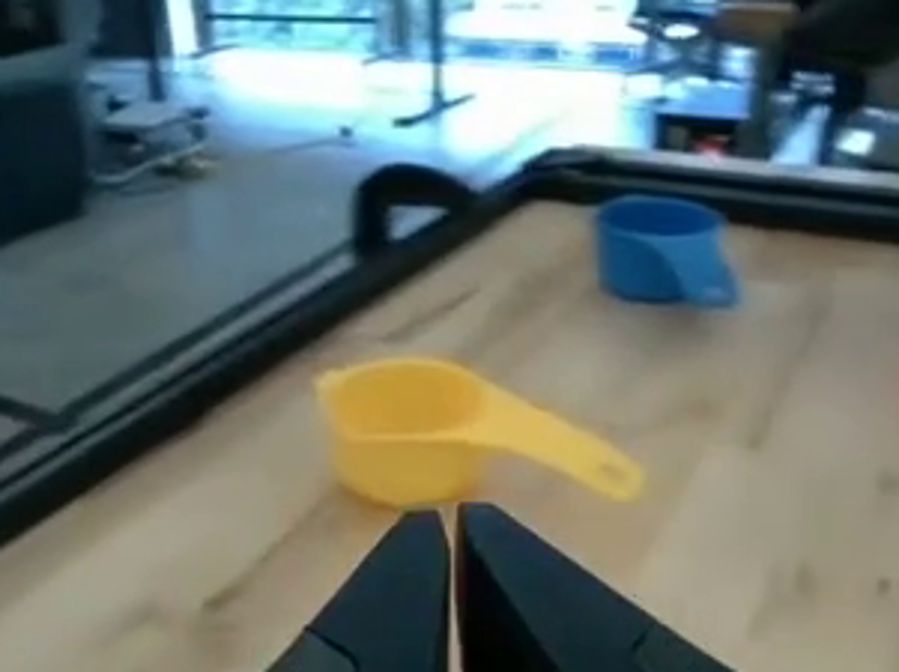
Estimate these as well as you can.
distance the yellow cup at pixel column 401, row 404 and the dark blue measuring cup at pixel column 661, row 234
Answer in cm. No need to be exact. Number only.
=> 22
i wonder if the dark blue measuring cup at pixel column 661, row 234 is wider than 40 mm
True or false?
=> true
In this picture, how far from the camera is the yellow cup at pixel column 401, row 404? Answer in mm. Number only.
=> 455
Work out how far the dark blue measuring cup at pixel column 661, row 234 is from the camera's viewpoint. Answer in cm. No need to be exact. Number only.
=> 57
